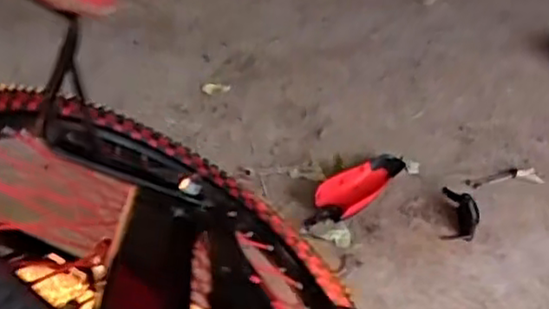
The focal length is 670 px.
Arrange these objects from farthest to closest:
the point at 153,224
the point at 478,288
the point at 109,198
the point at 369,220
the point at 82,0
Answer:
1. the point at 369,220
2. the point at 478,288
3. the point at 109,198
4. the point at 153,224
5. the point at 82,0

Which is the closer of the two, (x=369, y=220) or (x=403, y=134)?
(x=369, y=220)

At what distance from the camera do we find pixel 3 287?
16.93 inches

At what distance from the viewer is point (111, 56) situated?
5.066 feet

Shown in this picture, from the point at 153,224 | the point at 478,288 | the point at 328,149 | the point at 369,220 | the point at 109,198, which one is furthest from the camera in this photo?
the point at 328,149

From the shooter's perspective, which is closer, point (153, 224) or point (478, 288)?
point (153, 224)

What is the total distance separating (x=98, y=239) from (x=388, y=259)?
631 mm

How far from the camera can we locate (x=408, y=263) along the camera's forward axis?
1.18 metres

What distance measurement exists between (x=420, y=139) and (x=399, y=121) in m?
0.08

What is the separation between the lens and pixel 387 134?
1502 mm

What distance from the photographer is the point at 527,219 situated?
4.260 feet

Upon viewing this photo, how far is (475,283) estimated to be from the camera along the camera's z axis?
1.17 meters

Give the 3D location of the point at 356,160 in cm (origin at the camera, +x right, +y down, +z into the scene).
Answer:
(16.8, 1.2, 141.0)

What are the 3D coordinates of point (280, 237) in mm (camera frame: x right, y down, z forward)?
(7, 101, 819)

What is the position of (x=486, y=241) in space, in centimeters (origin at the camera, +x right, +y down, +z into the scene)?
(38.4, 15.8, 124.5)

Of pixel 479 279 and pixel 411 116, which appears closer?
pixel 479 279

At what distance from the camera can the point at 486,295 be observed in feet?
3.79

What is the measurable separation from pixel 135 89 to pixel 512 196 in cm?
83.3

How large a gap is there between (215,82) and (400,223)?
609mm

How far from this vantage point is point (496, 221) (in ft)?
4.20

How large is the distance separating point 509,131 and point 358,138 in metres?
0.34

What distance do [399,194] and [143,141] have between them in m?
0.63

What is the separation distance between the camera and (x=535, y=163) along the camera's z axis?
1.46 m
